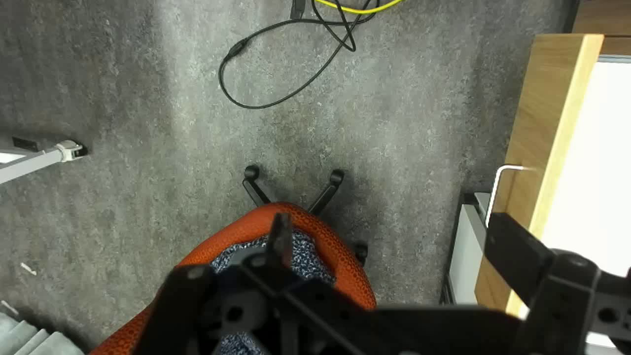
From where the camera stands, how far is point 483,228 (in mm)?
1138

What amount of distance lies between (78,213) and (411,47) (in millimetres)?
1768

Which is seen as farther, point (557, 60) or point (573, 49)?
point (557, 60)

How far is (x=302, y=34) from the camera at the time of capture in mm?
1263

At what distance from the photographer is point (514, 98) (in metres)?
1.196

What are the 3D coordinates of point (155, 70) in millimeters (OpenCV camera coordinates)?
(-646, -430, 1449)

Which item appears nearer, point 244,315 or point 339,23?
point 244,315

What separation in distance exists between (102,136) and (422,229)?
145.9 centimetres

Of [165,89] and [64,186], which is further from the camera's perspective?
[64,186]

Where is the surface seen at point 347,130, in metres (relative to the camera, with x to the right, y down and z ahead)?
(0.116, -0.180, 1.375)

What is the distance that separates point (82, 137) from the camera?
1653 mm

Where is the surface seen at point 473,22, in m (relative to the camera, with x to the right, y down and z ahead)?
(0.490, -0.487, 1.135)

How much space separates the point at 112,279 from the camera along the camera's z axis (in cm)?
197.7

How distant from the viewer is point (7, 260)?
2111mm

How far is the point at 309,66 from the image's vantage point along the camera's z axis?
1304mm

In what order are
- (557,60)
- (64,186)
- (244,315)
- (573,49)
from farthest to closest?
(64,186)
(557,60)
(573,49)
(244,315)

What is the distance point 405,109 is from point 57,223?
1.854m

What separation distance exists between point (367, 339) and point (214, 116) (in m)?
1.487

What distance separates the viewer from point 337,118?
4.469 ft

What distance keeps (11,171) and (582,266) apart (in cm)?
174.0

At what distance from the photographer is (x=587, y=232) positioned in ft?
1.821

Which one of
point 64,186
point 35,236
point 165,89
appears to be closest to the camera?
point 165,89

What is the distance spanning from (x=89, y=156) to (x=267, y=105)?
929mm
